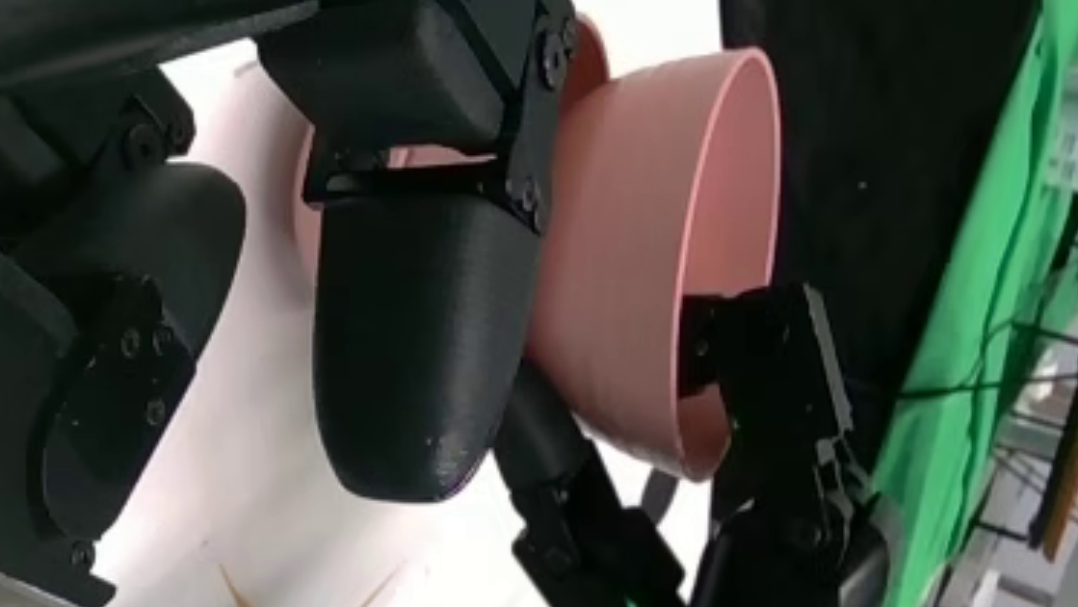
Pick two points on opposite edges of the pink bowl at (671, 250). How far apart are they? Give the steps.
Actual span ≈ 10.3 cm
Opposite edges: (627, 451), (687, 60)
Span in the image = √((687 - 627)² + (451 - 60)²) = 396 px
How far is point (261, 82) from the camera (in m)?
0.330
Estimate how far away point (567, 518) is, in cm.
29.1
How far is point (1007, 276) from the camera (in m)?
1.028
